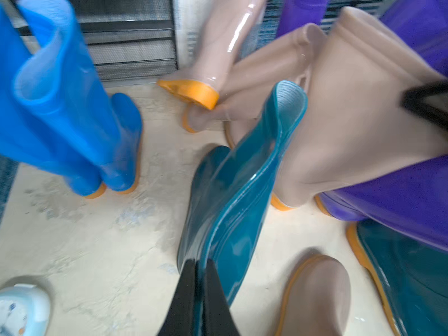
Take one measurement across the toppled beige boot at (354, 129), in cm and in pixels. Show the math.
Physical span ≈ 15.5 cm
Edge pixels: (325, 44), (371, 178)
Apparent span = √((371 - 325)² + (178 - 44)²) = 142 px
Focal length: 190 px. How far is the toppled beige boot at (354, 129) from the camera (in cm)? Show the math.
Distance = focal length × physical span / apparent span = 190 × 15.5 / 142 = 20.7 cm
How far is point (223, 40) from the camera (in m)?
0.311
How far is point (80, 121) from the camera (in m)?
0.186
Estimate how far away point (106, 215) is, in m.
0.375
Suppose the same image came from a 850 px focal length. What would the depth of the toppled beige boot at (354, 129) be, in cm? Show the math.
Distance = focal length × physical span / apparent span = 850 × 15.5 / 142 = 92.8 cm
